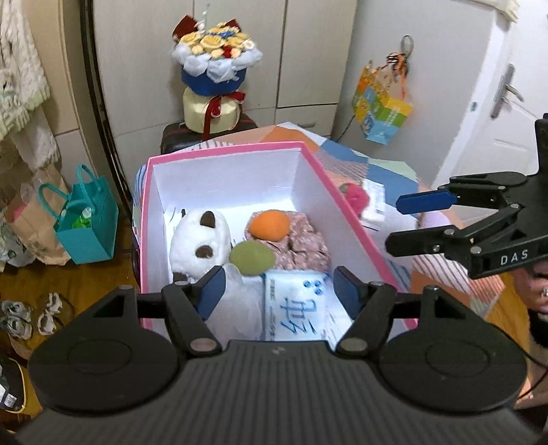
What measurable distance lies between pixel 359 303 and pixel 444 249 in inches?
2.97

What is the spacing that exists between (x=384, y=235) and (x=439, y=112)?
0.582 meters

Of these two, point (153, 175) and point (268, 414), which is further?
point (153, 175)

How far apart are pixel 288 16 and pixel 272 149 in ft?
2.631

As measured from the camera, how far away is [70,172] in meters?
0.892

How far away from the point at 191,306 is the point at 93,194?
3.355 ft

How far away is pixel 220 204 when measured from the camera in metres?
0.364

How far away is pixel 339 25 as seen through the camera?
86.7 centimetres

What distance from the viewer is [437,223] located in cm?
37.4

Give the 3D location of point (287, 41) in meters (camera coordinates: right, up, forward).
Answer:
(0.043, 0.670, 0.851)

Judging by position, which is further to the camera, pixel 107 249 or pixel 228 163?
pixel 107 249

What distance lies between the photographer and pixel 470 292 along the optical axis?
0.314 meters

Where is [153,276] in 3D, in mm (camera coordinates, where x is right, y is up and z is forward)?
(-111, -59, 208)

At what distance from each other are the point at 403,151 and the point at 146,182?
0.902 m

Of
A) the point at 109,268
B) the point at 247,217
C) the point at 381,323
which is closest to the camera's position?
the point at 381,323

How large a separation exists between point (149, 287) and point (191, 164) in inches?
6.59

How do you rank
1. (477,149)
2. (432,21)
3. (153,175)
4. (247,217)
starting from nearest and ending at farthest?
(153,175) < (247,217) < (432,21) < (477,149)

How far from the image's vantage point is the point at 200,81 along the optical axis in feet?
2.036

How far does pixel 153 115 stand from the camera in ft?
2.762

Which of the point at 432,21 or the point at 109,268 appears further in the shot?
the point at 109,268

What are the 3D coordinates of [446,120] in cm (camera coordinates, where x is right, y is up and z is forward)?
(54.5, 29.1, 65.3)

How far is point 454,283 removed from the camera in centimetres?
32.7

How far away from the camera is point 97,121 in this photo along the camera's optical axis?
0.574 meters
